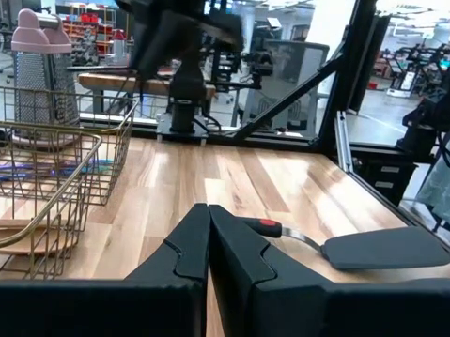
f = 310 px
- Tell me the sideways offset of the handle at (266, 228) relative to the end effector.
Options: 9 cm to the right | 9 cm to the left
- 9 cm to the right
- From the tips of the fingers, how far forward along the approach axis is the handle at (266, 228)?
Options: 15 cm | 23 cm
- 23 cm
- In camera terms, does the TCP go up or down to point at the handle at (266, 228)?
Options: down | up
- down
